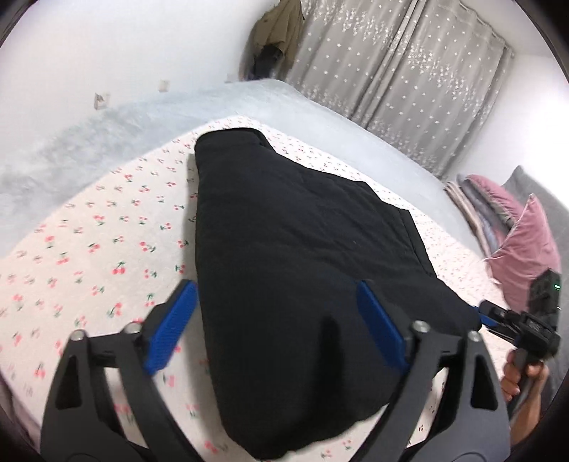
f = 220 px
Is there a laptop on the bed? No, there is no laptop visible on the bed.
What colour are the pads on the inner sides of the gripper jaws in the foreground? Blue
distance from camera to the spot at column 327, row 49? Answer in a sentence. The camera is 1442 mm from the spot at column 327, row 49.
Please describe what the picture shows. A gripper's jaws are positioned near a dark garment lying on a bed with a floral sheet, with curtains in the background and another gripper device held in a hand at the right.
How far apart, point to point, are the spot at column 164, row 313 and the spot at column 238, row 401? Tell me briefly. Best guess: 58 mm.
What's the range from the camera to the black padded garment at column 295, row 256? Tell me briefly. Looks like 152 mm.
